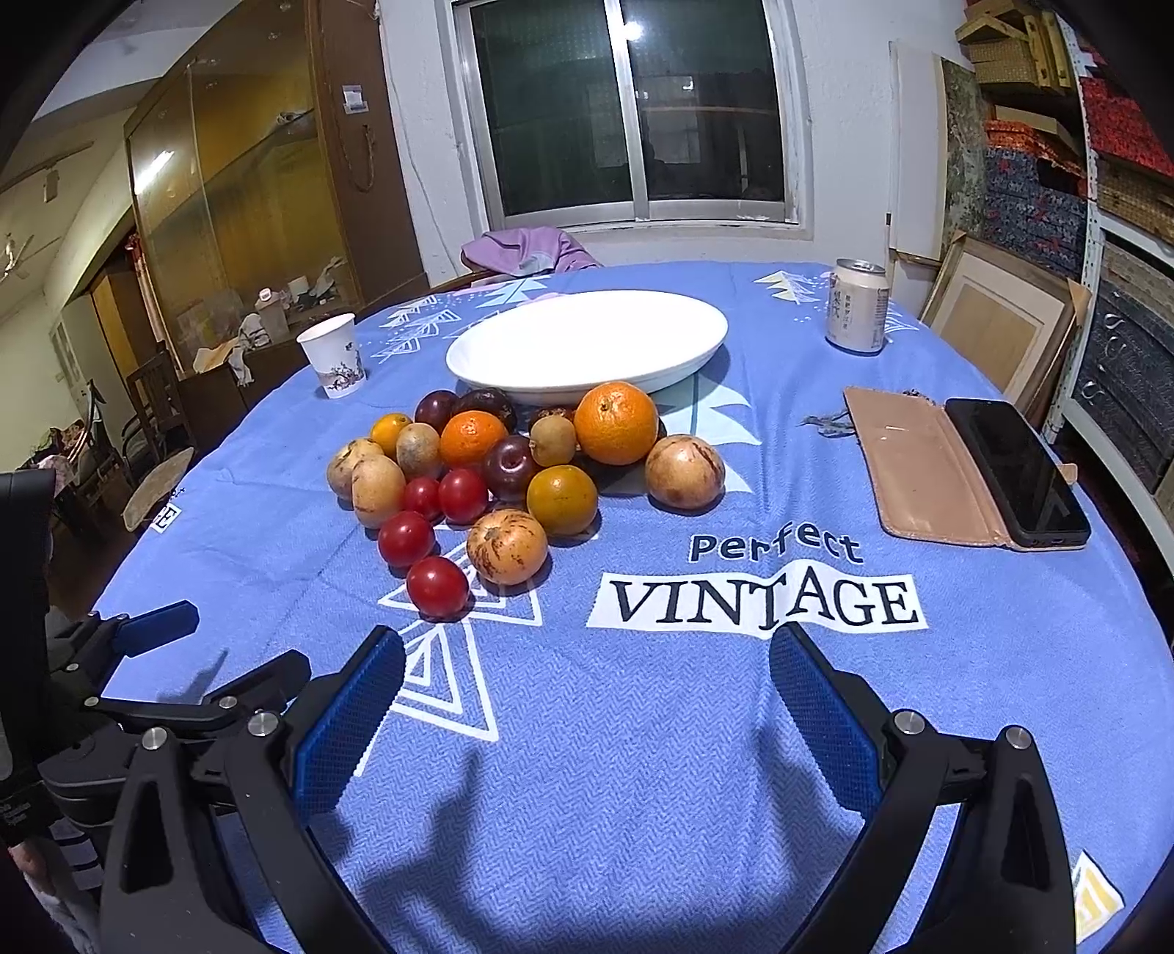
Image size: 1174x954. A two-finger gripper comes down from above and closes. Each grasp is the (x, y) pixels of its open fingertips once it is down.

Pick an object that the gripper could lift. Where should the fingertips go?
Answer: [[448, 556], [584, 562]]

